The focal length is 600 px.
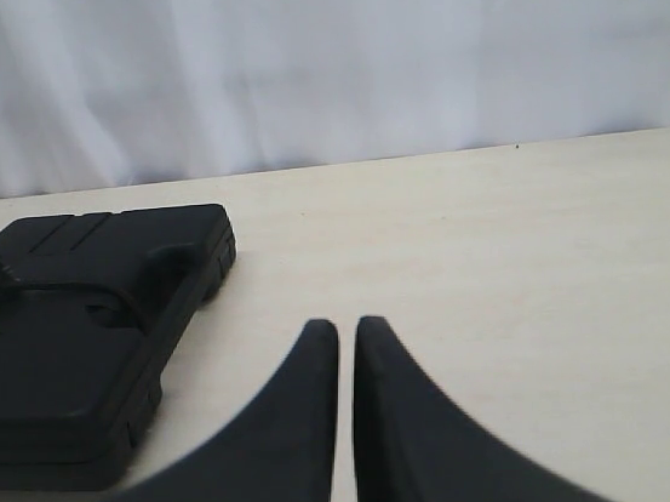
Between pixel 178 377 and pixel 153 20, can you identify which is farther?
pixel 153 20

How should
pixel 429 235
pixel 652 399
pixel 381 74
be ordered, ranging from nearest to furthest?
pixel 652 399 < pixel 429 235 < pixel 381 74

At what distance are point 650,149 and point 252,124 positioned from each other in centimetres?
43.7

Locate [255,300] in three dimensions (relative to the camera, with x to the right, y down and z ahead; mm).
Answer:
(-66, 41, 496)

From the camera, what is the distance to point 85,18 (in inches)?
25.05

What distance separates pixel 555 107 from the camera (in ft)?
2.19

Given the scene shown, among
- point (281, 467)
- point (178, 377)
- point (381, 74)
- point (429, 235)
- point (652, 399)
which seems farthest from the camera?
point (381, 74)

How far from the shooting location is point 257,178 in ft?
2.36

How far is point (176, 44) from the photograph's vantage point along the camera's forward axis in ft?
2.12

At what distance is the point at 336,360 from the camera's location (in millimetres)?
100

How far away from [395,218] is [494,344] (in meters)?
0.20

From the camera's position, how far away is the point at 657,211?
531 millimetres

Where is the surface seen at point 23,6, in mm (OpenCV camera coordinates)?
(-335, -263, 633)

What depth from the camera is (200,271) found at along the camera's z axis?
1.533 feet

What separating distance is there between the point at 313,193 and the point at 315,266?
0.15 metres

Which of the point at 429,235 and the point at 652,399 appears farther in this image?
the point at 429,235

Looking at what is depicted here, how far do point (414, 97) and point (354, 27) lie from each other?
0.341ft

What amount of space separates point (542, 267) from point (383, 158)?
284mm

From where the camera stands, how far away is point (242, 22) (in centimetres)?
62.7

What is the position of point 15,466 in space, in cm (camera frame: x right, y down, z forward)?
(-17.9, 12.0, 34.2)

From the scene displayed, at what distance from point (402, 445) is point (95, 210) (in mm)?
699

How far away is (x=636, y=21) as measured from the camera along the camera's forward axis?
61.3cm

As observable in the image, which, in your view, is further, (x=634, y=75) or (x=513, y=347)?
(x=634, y=75)
